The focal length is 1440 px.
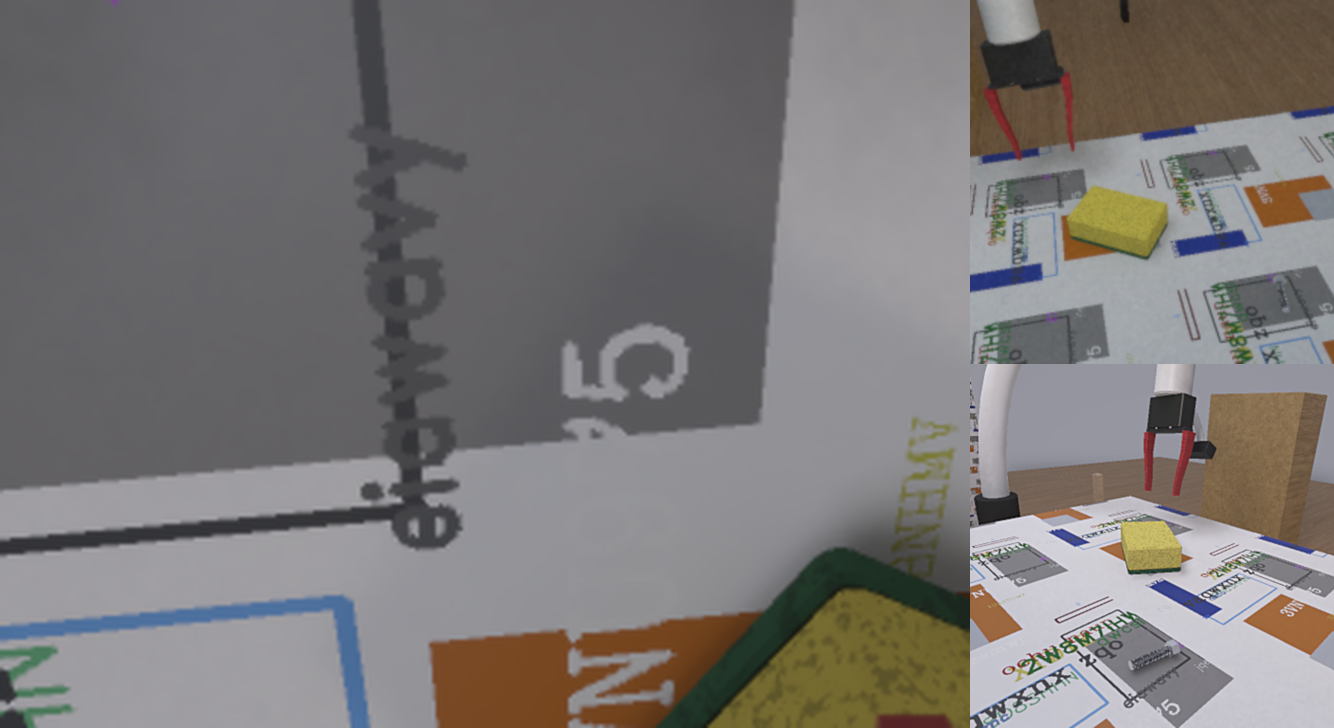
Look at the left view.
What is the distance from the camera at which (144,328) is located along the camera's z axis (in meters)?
0.149

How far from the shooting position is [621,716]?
0.192m

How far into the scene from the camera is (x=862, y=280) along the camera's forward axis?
0.504 feet

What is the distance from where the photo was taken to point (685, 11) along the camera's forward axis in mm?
133

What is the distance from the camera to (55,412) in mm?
155

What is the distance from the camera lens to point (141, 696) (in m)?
0.182

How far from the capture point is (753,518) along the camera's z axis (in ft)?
0.568

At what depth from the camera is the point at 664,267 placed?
0.493 feet
